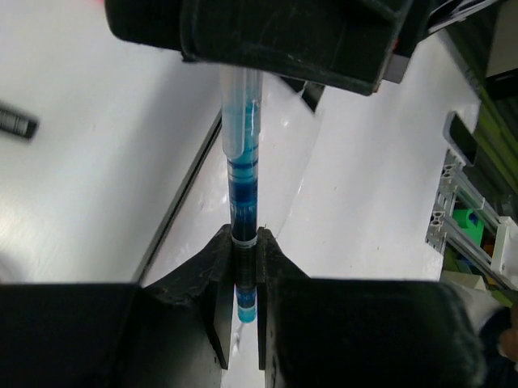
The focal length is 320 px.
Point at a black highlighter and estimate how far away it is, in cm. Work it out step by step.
Location: (16, 121)
Endpoints: (11, 133), (20, 111)
Size in pixels = √((20 - 11)² + (133 - 111)²) = 24 px
True size ≈ 2.2 cm
Distance from the camera = focal length · true size / size in pixels = 320 · 2.2 / 24 = 29.3 cm
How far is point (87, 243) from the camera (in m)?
0.322
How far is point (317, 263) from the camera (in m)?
0.496
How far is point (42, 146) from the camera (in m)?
0.304
